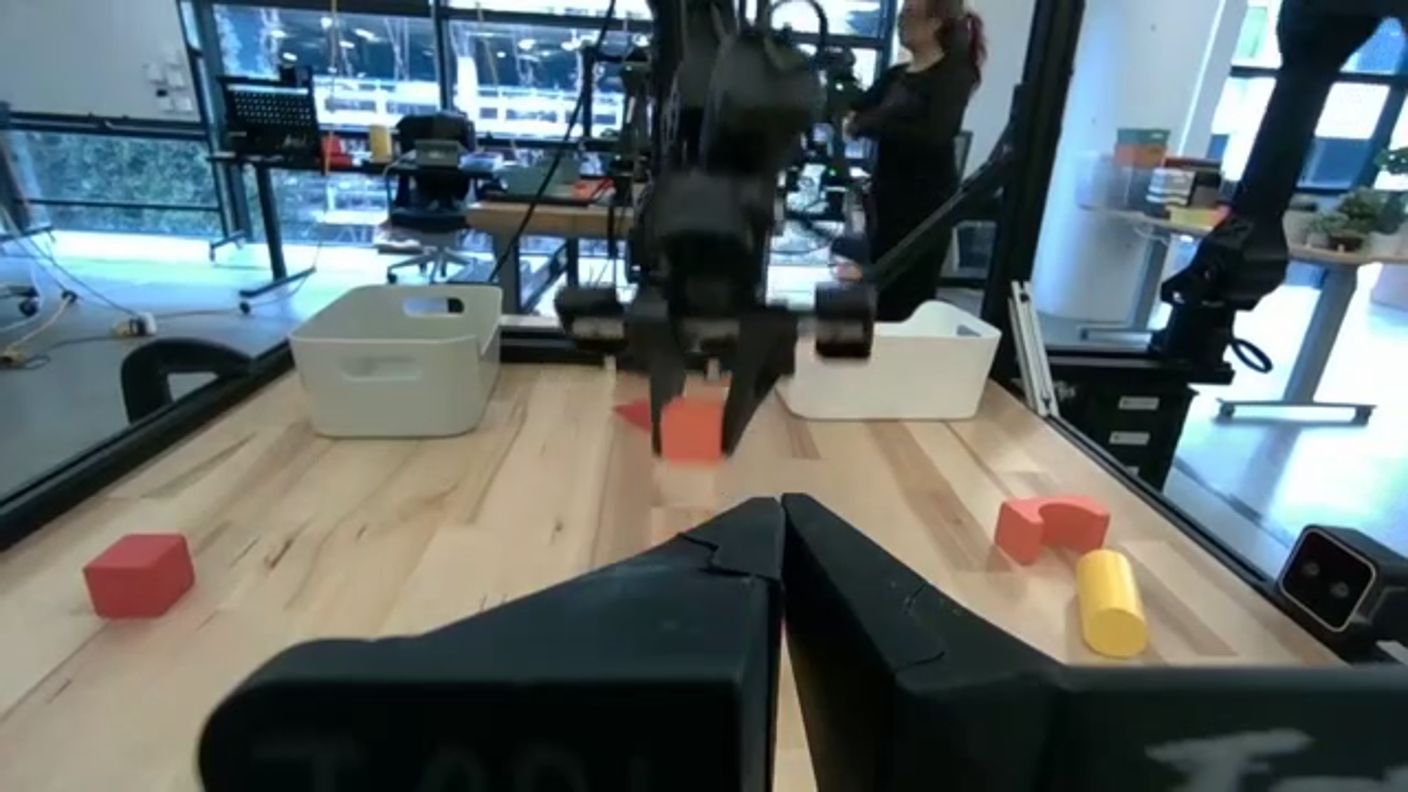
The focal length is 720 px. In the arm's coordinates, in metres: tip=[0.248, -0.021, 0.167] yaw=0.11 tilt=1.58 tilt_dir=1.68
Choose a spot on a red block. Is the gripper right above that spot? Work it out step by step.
Red block: at (139, 575)
Where the gripper would land: below the picture
Error right in the picture ≈ -0.282 m
Error up in the picture ≈ 0.201 m
Picture right, in the arm's axes = (cos(yaw), sin(yaw)) = (cos(0.11), sin(0.11)) = (0.994, 0.110)
Picture up, in the arm's axes = (-sin(yaw), cos(yaw)) = (-0.110, 0.994)
Move = error right × picture right + error up × picture up = -0.282 × (0.994, 0.110) + 0.201 × (-0.110, 0.994) = (-0.302, 0.169) m
Target = tip + move = (0.248, -0.021) + (-0.302, 0.169) = (-0.054, 0.148) m
Length of the move = √((-0.302)² + 0.169²) = 0.346 m
Lined up (within 0.02 m)? 0.346 ≥ 0.02, so no
